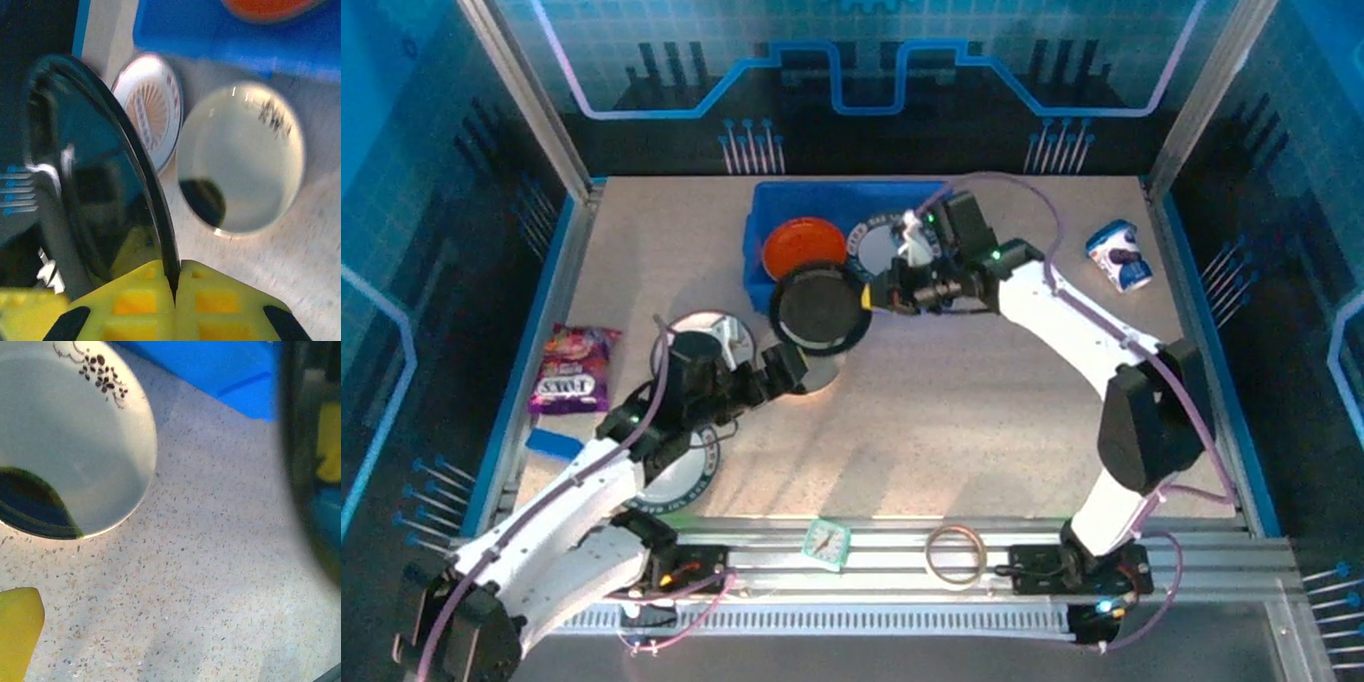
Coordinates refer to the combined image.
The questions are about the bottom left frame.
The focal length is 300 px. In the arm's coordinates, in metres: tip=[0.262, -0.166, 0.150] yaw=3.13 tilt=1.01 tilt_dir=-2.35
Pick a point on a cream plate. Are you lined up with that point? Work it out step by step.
Cream plate: pixel (40, 426)
Spot straight below the gripper: (26, 577)
Offset right in the image ≈ -0.002 m
Offset up in the image ≈ 0.099 m
Image right, in the arm's axes = (cos(yaw), sin(yaw)) = (cos(3.13), sin(3.13)) = (-1.000, 0.012)
Image up, in the arm's axes = (-sin(yaw), cos(yaw)) = (-0.012, -1.000)
Move = offset right × image right + offset up × image up = -0.002 × (-1.000, 0.012) + 0.099 × (-0.012, -1.000) = (0.001, -0.099) m
Goal = tip + move = (0.262, -0.166) + (0.001, -0.099) = (0.263, -0.265) m
Length of the move = √(0.001² + (-0.099)²) = 0.099 m
Lined up (within 0.02 m)? 0.099 ≥ 0.02, so no
